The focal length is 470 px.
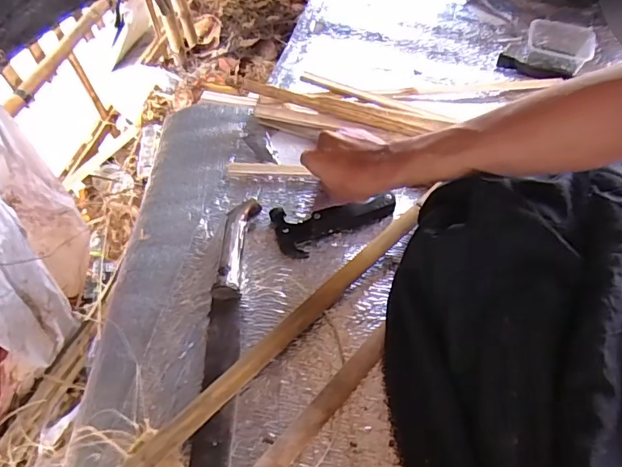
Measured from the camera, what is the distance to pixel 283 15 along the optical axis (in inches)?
67.57

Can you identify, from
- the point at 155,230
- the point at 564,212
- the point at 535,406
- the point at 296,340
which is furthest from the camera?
the point at 155,230

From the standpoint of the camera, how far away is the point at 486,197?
43.3 cm

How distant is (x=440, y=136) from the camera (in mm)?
473

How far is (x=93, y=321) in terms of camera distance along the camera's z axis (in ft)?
3.612

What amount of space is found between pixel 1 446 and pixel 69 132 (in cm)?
87.2

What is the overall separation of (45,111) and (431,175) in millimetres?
1257

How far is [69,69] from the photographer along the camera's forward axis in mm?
1284

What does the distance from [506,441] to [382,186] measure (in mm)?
276

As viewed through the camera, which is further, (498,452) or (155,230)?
(155,230)

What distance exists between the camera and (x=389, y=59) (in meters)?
0.834

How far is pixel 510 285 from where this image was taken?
1.375ft

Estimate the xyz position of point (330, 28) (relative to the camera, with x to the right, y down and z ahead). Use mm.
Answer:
(38, -389, 874)

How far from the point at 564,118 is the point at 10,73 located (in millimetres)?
1163

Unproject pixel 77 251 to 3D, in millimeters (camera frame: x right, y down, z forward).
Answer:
(-542, 42, 1101)

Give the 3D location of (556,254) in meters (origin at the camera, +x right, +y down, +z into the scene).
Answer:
(0.220, 0.018, 0.412)

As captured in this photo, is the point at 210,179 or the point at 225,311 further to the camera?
the point at 210,179

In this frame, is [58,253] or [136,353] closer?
[136,353]

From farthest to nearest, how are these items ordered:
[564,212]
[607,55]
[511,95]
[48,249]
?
[48,249] → [607,55] → [511,95] → [564,212]

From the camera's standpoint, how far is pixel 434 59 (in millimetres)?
841

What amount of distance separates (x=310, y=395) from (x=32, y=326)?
2.495 ft

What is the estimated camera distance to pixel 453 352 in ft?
1.404

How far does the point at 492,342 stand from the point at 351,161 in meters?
0.240
